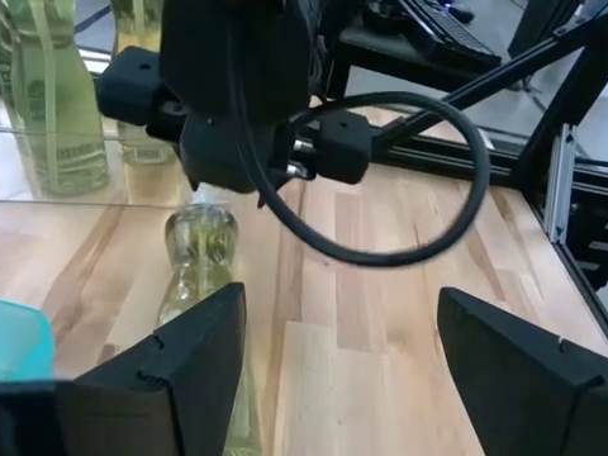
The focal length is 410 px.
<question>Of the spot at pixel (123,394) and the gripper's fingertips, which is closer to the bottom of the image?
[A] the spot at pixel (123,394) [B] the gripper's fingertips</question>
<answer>[A]</answer>
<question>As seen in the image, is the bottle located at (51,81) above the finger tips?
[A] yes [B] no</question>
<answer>[A]</answer>
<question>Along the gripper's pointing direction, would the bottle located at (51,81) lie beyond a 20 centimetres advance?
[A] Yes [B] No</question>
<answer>[A]</answer>
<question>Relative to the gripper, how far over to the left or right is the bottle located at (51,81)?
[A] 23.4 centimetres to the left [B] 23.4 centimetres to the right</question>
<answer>[A]</answer>
